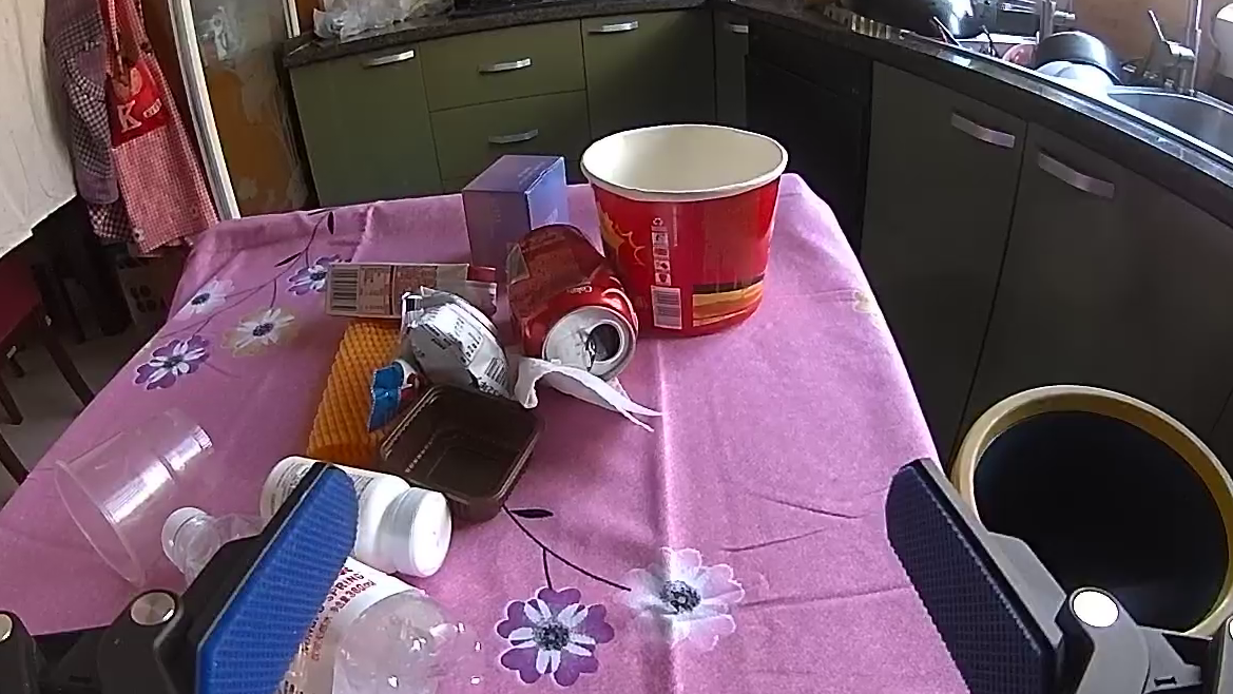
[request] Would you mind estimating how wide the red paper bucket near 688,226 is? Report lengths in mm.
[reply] About 107 mm across.
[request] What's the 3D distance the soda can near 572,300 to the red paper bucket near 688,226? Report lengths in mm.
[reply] 80 mm
